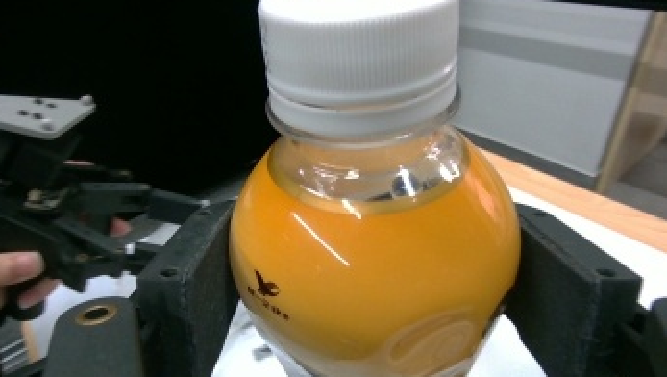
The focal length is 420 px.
### how far is it point (18, 152) to point (635, 345)
[a] 7.7cm
[b] 30.6cm
[c] 15.4cm
b

### Can you estimate how far point (569, 100) is from point (75, 358)?
[a] 158.6cm
[b] 101.4cm
[c] 64.8cm
a

### Which of these is closer to the viewer: point (18, 152) or point (331, 114)?
[a] point (18, 152)
[b] point (331, 114)
b

### Looking at this photo, what's the depth of point (75, 358)?
[a] 21.0cm
[b] 5.5cm
[c] 10.8cm
[d] 2.8cm
b

### I want the one farther from the camera, point (569, 100) or point (635, 345).
[a] point (569, 100)
[b] point (635, 345)
a

